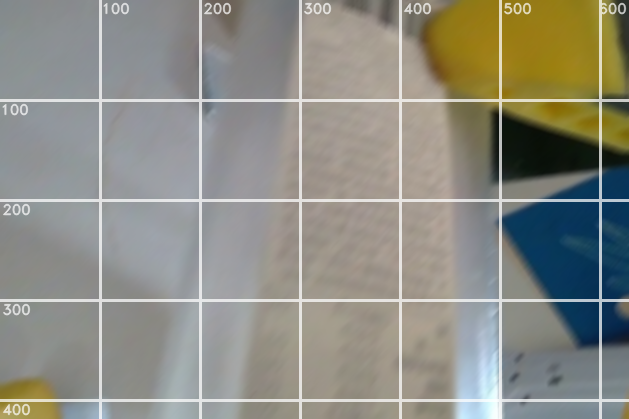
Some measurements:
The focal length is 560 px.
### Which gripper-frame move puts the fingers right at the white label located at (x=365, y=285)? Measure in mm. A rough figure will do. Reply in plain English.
4 mm to the right, 20 mm up and 6 mm forward.

